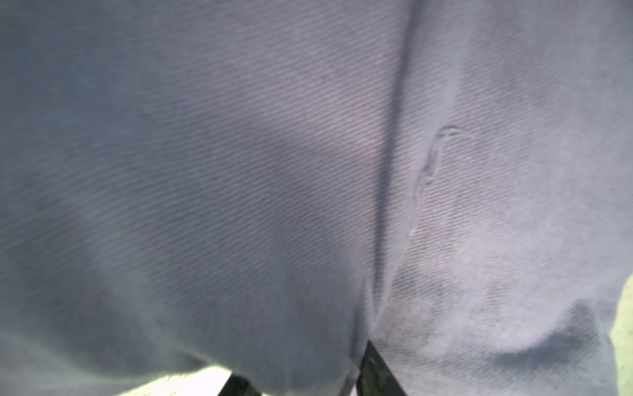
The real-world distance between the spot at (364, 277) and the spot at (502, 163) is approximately 2.3 inches.
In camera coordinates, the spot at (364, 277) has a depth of 3.3 inches.
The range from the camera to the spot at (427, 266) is 3.3 inches.
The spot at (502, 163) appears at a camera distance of 2.9 inches.
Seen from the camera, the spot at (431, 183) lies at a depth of 2.9 inches.
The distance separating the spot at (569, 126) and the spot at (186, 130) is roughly 4.9 inches.
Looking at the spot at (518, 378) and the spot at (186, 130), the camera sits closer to the spot at (186, 130).
